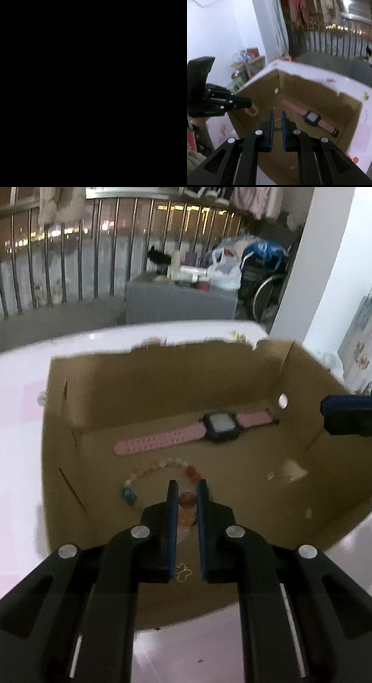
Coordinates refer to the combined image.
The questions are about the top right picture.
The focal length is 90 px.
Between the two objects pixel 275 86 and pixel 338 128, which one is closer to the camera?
pixel 338 128

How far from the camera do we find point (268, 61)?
1326mm

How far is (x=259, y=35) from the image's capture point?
1.060 meters

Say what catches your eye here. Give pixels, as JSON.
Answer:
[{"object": "thin gold ring", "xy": [277, 123]}]

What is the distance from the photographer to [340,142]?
14.9cm

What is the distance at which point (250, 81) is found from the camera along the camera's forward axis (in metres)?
0.515

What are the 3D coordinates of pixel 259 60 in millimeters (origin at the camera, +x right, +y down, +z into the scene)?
(-327, -522, 1359)

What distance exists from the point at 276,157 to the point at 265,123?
0.568 ft

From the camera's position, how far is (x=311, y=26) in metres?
1.625

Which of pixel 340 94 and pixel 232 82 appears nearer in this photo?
pixel 340 94

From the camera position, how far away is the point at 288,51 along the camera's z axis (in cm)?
143.7

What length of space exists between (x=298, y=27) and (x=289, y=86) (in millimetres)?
2298

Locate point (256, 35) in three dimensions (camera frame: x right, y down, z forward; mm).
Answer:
(-329, -835, 1085)

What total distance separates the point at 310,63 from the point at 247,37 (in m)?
1.263

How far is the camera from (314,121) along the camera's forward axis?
24.0 cm

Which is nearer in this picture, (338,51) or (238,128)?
(238,128)

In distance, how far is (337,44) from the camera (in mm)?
1514

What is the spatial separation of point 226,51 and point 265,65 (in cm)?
75.7
